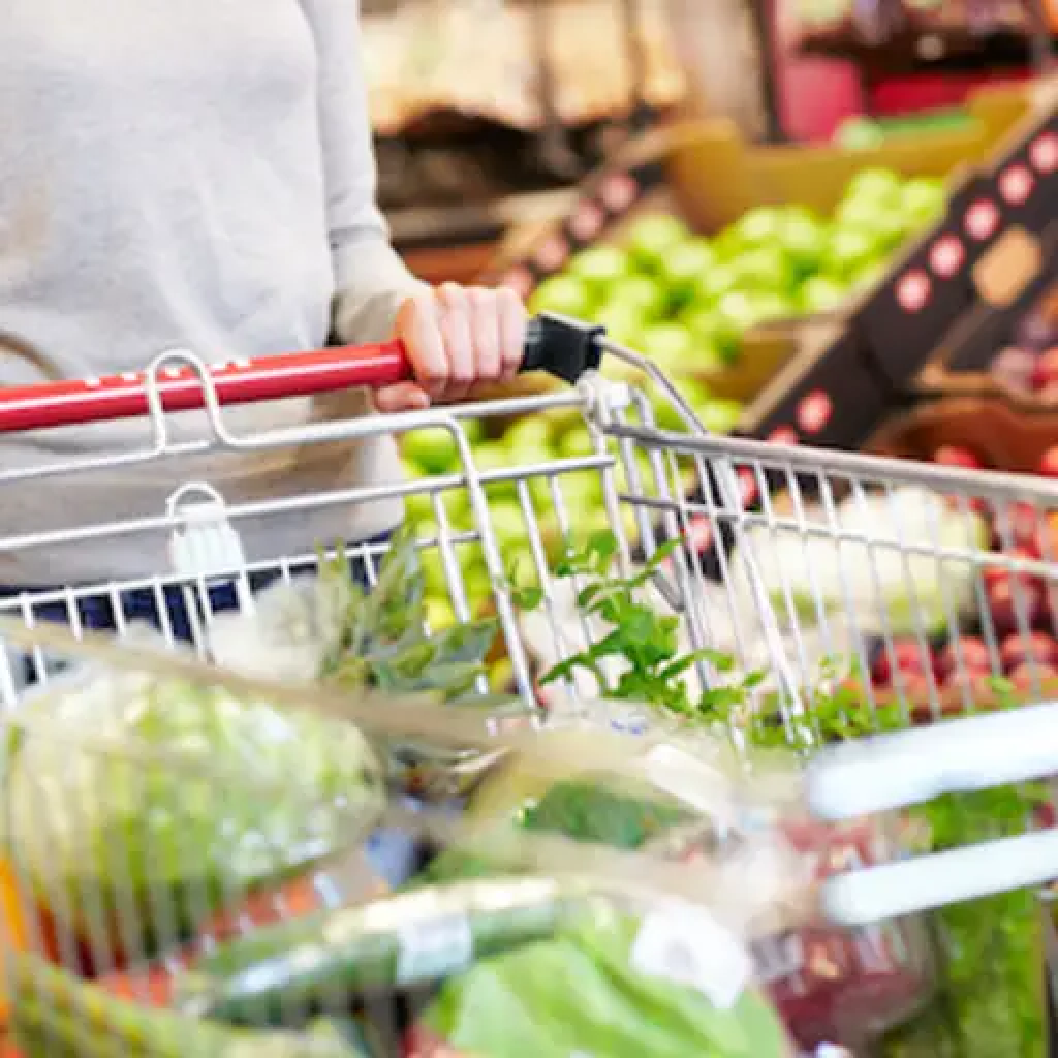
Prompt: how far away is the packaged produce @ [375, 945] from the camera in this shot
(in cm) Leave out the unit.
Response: 193

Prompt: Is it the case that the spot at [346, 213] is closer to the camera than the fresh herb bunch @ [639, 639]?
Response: nope

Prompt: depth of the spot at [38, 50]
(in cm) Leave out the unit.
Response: 278

